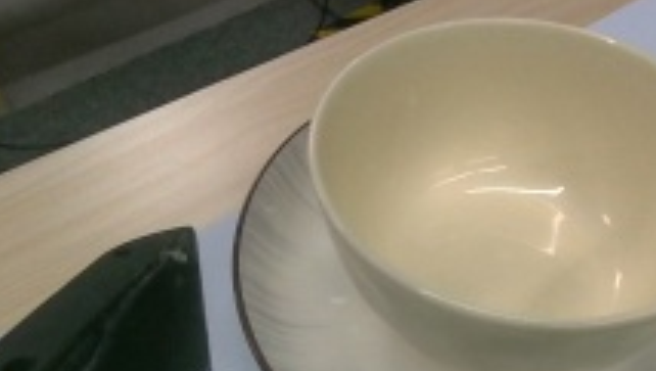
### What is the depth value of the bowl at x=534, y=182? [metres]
0.243 metres

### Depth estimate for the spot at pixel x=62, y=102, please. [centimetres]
147.9 centimetres

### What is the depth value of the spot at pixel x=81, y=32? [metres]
1.632 metres

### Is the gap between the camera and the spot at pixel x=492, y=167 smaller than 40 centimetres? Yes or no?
Yes

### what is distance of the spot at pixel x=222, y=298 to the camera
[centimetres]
23.3 centimetres

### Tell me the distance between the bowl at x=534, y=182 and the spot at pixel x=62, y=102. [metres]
1.394 metres

